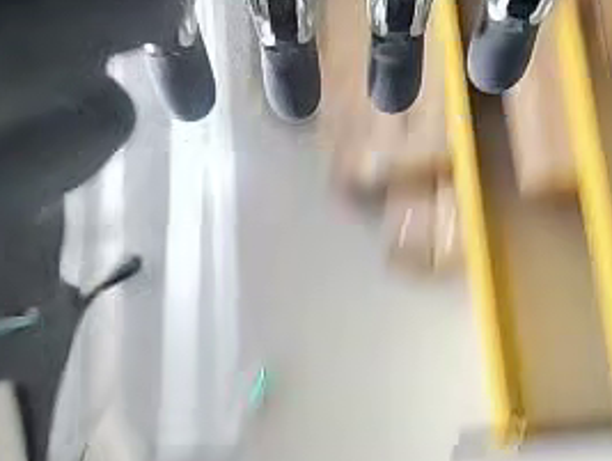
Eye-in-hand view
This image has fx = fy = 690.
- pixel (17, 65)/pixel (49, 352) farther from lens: pixel (49, 352)
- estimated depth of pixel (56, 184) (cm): 9.8
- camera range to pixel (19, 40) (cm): 6.8
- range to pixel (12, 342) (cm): 11.7
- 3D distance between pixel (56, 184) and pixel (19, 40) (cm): 3.3
